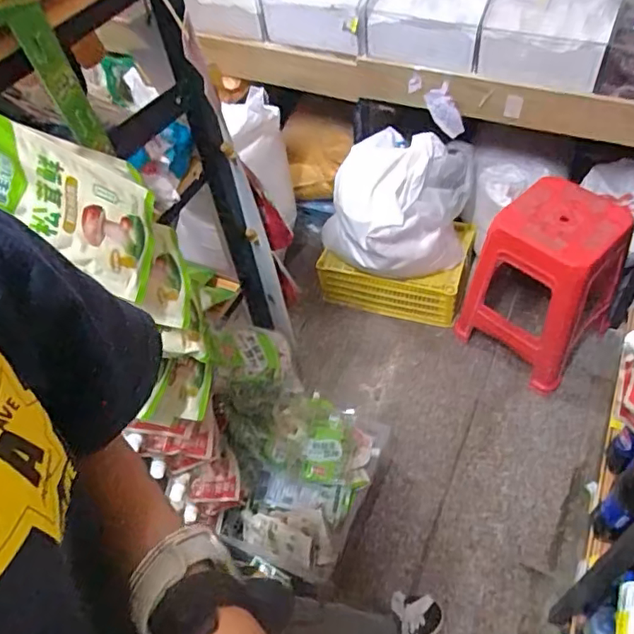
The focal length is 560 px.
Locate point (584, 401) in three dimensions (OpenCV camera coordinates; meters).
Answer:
(0.697, 0.221, 1.415)

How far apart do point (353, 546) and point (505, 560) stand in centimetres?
35.7

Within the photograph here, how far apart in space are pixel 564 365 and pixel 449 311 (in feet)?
1.116

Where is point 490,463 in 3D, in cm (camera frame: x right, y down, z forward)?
(43.4, 36.4, 136.4)

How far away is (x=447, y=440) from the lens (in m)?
1.433

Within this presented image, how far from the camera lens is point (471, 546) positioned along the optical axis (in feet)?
4.205

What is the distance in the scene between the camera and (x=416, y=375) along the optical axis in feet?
5.097

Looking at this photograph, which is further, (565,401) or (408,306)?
(408,306)

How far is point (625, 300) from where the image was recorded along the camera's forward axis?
1495 mm

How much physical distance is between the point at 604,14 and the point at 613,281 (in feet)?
1.919

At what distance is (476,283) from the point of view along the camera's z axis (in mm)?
1434

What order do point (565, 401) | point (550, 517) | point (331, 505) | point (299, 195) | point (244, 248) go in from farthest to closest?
point (299, 195) > point (565, 401) > point (550, 517) > point (331, 505) > point (244, 248)

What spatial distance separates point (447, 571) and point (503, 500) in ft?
0.695

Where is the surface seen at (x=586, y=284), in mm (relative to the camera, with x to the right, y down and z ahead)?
(619, -74, 1248)

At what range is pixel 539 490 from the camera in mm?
1309

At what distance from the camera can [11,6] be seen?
532mm

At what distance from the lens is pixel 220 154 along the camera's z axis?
0.854 meters

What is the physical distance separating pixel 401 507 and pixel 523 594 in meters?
0.327

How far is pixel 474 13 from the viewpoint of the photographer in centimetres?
126.0

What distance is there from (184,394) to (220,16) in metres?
1.243

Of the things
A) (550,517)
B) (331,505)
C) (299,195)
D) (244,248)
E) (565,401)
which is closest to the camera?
(244,248)

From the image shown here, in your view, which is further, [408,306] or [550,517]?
[408,306]

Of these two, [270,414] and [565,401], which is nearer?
[270,414]
